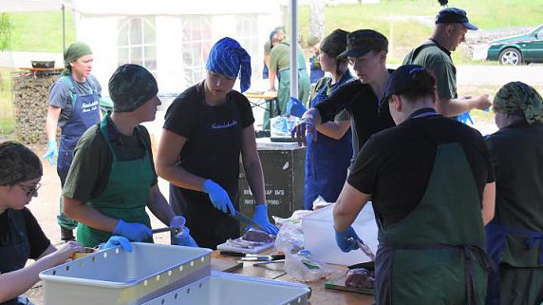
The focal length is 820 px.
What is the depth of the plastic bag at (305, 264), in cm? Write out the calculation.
Endpoints: (287, 251), (321, 279)
Physical size ≈ 18.0 cm
Size in pixels = √((321 - 287)² + (279 - 251)²) = 44 px
Distance from the camera = focal length · physical size / size in pixels = 820 · 18.0 / 44 = 335.5 cm
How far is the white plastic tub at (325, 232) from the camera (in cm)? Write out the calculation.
Endpoints: (303, 234), (377, 234)
Physical size ≈ 31.5 cm
Size in pixels = 377 - 303 = 74 px
Distance from the camera = focal length · physical size / size in pixels = 820 · 31.5 / 74 = 349.1 cm
